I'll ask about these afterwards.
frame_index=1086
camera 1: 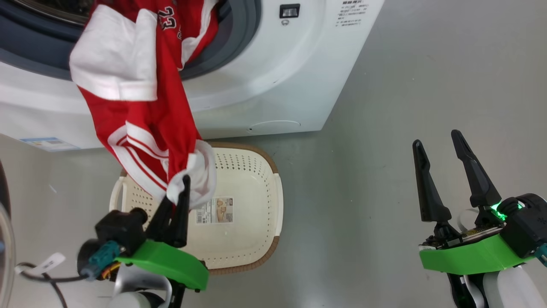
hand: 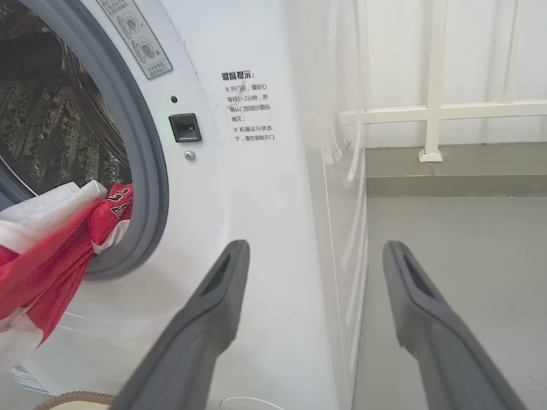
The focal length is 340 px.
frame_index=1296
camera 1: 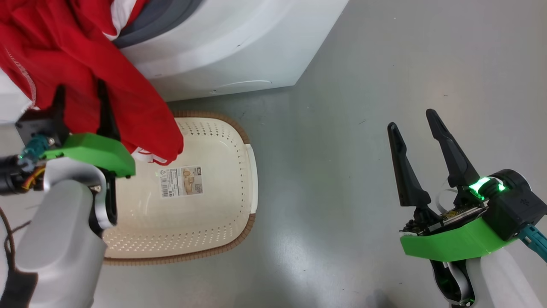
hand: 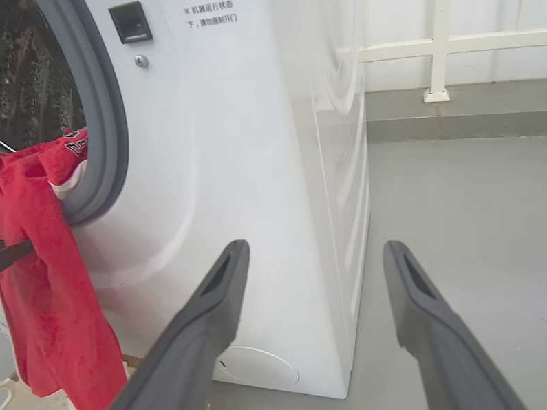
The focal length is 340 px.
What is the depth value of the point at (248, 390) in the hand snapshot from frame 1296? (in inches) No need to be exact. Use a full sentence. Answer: The depth of the point at (248, 390) in the hand snapshot from frame 1296 is 19 inches.
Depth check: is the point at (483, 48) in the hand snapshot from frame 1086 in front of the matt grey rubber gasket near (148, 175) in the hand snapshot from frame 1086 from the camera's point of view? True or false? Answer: False
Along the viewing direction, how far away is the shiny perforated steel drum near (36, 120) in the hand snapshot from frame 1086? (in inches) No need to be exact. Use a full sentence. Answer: From the lens, the shiny perforated steel drum near (36, 120) in the hand snapshot from frame 1086 is about 24 inches away.
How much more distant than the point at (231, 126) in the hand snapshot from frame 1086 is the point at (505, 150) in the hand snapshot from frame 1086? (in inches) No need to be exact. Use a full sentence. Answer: Subtracting the depth of the point at (231, 126) in the hand snapshot from frame 1086 from that of the point at (505, 150) in the hand snapshot from frame 1086 gives 32 inches.
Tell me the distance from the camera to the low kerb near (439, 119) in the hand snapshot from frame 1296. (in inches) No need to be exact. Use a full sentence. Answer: The camera is separated from the low kerb near (439, 119) in the hand snapshot from frame 1296 by 37 inches.
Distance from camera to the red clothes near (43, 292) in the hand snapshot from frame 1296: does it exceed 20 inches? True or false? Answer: False
